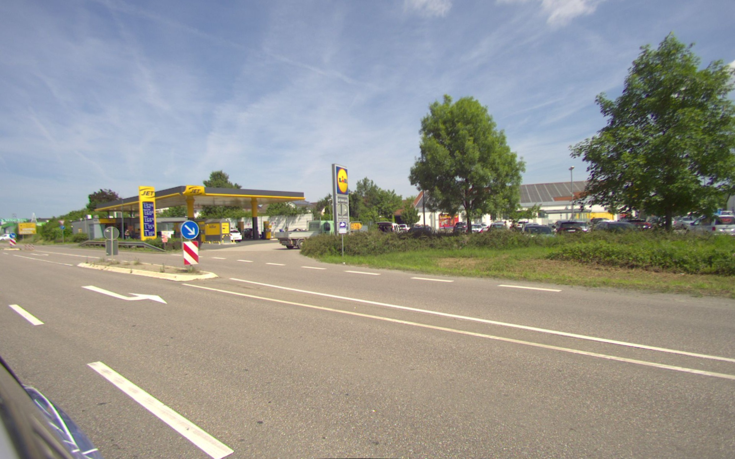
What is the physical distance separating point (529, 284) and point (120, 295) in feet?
35.3

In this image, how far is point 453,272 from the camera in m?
13.0

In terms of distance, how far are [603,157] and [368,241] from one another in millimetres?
11879

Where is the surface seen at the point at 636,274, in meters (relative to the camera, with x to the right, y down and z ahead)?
(8.60, 1.42, 11.97)

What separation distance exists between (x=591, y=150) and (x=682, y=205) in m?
4.52

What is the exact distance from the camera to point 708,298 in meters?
7.60

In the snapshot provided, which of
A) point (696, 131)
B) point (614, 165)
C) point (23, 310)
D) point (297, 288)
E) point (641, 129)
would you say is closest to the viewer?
point (23, 310)

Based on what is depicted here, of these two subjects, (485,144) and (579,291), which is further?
(485,144)

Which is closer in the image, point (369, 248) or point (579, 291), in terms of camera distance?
point (579, 291)

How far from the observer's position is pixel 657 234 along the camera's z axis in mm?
16362

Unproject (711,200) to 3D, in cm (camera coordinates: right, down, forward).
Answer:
(1456, -112, 1592)

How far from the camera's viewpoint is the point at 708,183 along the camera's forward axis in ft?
56.1

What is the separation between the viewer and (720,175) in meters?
16.0

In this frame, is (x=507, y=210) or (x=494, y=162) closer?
(x=494, y=162)

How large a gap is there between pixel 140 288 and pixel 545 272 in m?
12.7

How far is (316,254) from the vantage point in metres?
22.2

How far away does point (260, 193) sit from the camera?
46.1 meters

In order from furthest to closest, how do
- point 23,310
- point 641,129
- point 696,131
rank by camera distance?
point 641,129 → point 696,131 → point 23,310

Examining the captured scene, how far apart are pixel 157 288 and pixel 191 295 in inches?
79.0

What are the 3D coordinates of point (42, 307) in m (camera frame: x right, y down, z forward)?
(-6.80, 1.64, 8.13)

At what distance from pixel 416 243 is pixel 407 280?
25.8 feet

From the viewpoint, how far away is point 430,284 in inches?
422

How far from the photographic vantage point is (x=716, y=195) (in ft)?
53.5
